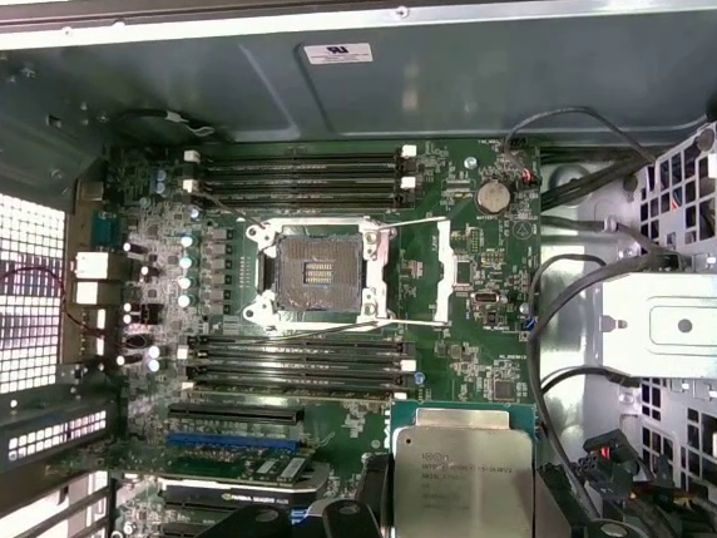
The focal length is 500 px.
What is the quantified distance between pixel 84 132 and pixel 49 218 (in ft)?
0.190

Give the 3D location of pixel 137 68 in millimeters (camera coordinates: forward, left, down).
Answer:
(238, 107, -97)

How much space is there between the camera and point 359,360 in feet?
1.020

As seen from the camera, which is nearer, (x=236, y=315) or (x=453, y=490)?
(x=453, y=490)

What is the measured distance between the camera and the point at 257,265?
1.067ft

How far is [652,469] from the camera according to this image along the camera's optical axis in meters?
0.285

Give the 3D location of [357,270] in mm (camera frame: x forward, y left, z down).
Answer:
(316, 1, 1)

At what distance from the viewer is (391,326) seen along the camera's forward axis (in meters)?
0.312

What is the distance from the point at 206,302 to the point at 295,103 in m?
0.142

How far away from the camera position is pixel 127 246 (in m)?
0.334

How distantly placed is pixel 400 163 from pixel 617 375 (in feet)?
0.600

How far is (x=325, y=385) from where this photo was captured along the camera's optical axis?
31.2 cm

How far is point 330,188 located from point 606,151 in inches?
6.90

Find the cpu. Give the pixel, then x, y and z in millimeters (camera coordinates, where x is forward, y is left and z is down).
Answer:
(464, 488), at (138, -30, 62)

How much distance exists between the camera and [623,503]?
22.4 centimetres

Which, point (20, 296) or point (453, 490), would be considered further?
point (20, 296)

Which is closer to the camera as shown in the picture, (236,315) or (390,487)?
(390,487)

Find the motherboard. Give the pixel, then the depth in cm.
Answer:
(474, 285), 30.8 cm

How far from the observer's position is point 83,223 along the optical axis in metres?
0.325
